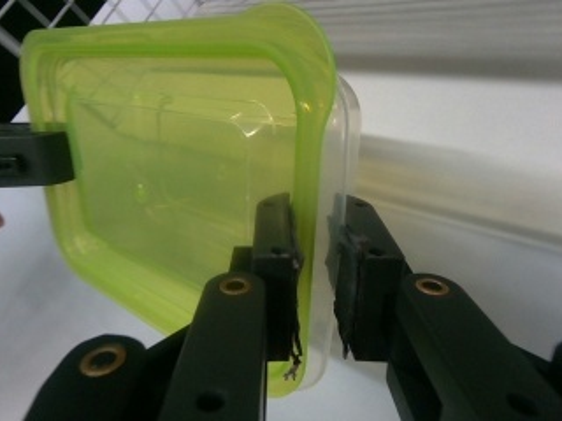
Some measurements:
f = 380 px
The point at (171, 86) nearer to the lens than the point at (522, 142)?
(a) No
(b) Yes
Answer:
(b) Yes
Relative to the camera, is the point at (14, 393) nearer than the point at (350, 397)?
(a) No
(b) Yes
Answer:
(a) No
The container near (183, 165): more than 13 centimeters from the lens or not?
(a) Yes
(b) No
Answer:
(a) Yes
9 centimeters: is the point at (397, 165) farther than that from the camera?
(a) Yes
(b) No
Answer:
(a) Yes
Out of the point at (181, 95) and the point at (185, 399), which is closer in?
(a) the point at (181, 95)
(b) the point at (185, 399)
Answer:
(b) the point at (185, 399)
